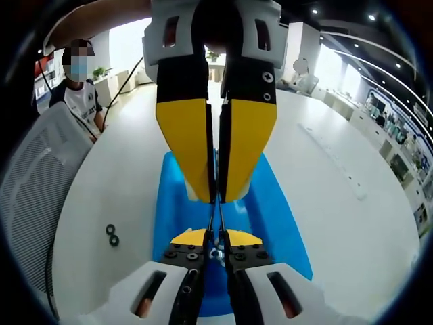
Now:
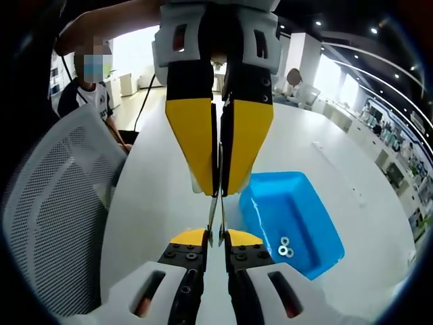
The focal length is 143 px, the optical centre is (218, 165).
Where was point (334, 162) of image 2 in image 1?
[325, 146]
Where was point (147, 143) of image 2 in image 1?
[113, 133]
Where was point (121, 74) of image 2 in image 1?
[118, 71]
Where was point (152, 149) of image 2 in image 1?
[115, 137]
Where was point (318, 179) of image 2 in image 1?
[299, 163]
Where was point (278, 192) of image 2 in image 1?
hidden
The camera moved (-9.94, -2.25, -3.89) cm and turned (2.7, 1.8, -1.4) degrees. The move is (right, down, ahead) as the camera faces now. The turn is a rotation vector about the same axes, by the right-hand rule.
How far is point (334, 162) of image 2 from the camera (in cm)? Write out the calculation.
Match in image 1: (325, 146)
Lens distortion: too large to triangulate
Estimated depth ≈ 36.5 cm
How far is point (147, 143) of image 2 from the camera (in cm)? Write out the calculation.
Match in image 1: (113, 133)
Lens distortion: too large to triangulate
Estimated depth ≈ 32.2 cm
